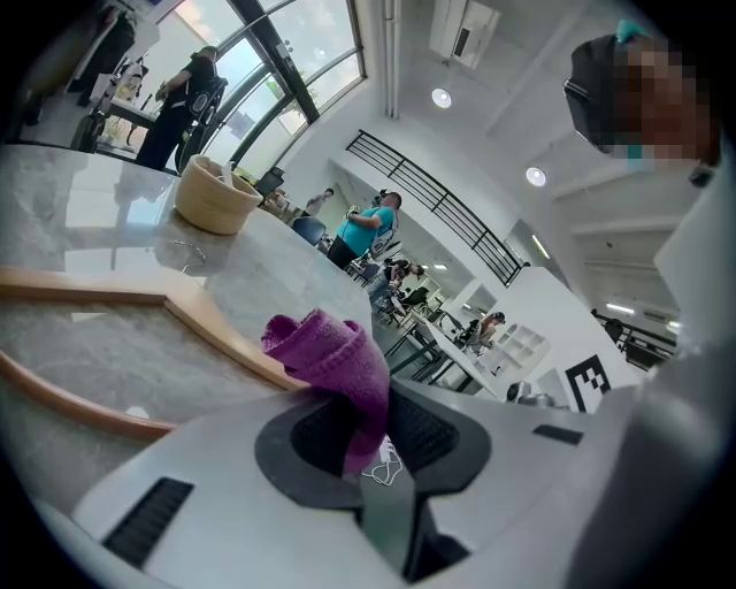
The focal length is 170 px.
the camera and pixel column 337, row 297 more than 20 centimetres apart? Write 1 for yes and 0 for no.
1
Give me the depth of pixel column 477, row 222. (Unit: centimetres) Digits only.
395.4
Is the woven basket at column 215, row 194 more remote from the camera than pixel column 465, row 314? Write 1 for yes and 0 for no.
0
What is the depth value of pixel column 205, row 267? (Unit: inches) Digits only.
6.8
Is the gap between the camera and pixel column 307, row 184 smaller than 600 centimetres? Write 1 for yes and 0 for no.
1
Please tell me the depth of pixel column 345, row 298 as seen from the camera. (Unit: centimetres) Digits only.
50.4
